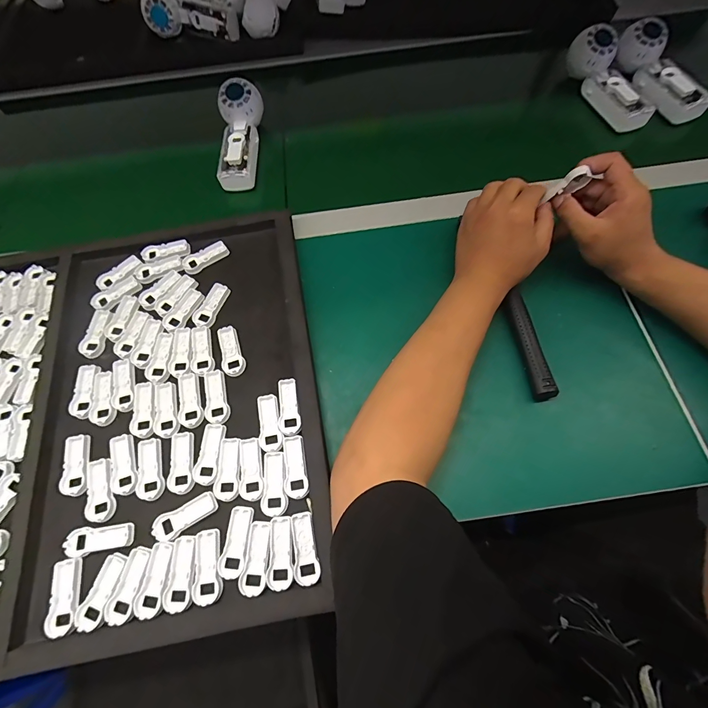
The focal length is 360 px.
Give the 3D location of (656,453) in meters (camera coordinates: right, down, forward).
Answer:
(0.285, 0.094, 0.335)

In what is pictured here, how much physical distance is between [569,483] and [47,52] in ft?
3.285

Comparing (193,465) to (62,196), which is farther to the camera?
(62,196)

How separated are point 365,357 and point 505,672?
0.283 m

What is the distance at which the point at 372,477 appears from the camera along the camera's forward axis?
260mm

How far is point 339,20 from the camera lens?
0.613 m

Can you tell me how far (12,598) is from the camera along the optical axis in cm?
30.0

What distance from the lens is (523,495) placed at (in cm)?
33.2

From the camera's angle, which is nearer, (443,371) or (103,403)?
(443,371)

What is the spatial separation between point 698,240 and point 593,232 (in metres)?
0.168

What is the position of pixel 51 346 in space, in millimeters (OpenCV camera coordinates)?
(-331, -9, 391)

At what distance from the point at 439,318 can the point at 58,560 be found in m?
0.404

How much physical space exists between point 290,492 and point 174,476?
0.112m

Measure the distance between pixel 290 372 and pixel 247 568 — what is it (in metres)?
0.179

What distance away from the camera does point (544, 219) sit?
369mm

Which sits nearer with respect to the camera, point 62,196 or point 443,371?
point 443,371

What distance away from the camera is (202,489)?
0.331 m

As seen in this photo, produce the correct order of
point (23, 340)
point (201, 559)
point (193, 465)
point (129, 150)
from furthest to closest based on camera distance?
point (129, 150)
point (23, 340)
point (193, 465)
point (201, 559)

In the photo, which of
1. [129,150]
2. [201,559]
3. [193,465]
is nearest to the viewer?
[201,559]

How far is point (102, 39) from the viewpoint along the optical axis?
615 mm

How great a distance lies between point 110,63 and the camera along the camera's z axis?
1.958ft

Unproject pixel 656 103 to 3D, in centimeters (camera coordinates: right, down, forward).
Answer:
(41.6, -34.3, 48.9)

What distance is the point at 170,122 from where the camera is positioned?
65.2 centimetres
